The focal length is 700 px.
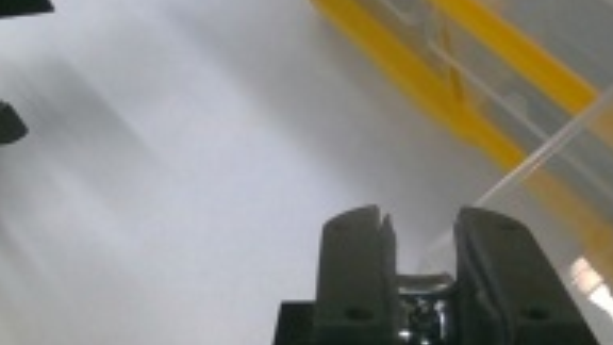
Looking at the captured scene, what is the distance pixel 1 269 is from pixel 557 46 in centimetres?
36.3

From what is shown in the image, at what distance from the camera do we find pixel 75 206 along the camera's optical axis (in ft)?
1.478

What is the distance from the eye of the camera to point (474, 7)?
0.900 ft

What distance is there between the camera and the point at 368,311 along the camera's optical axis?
0.078 meters

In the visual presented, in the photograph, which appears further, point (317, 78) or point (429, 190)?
point (317, 78)

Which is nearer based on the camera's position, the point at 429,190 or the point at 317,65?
the point at 429,190

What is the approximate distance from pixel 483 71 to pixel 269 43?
202mm

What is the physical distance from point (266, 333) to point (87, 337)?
111 millimetres

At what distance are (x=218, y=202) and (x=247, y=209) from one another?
20 millimetres

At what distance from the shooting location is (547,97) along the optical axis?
0.850ft

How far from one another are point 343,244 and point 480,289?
0.067ft

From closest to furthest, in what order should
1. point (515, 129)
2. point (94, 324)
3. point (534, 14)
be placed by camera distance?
point (534, 14) → point (515, 129) → point (94, 324)

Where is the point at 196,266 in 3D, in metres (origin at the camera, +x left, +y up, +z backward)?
(0.063, -0.055, -0.403)

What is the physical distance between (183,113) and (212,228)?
8.7 cm

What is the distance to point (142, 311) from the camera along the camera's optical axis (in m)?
0.401

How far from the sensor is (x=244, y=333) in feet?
1.230

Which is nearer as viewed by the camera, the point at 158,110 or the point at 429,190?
the point at 429,190

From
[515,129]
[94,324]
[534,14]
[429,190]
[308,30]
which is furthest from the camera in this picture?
[308,30]

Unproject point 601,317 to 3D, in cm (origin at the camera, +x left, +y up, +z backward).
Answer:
(-14.1, -6.9, -31.7)

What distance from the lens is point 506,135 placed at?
350 millimetres

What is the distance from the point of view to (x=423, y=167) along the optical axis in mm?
384

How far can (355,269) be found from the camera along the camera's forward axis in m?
0.088

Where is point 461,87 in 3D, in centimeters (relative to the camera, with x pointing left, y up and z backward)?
(-8.1, 4.4, -36.1)
